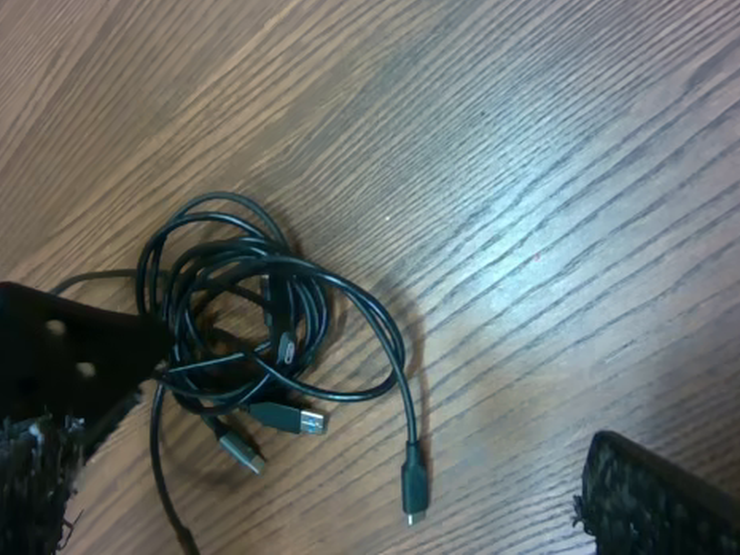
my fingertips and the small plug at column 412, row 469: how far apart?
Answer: 16.3 centimetres
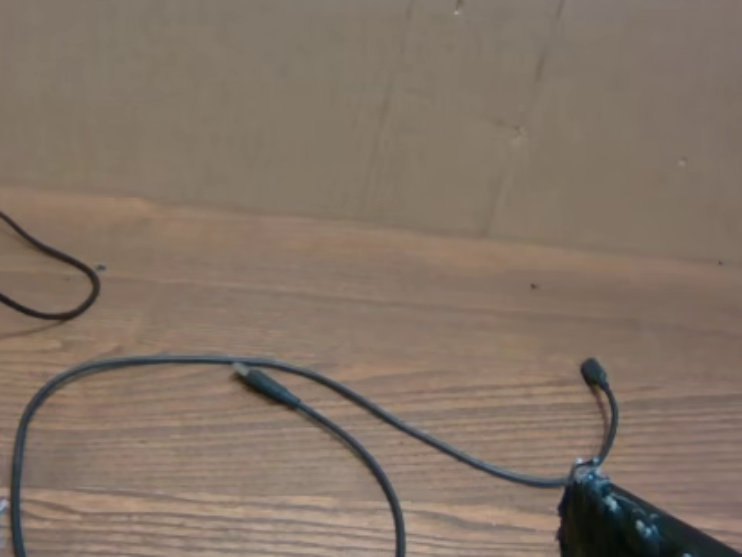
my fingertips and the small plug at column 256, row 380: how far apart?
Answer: 27.9 centimetres
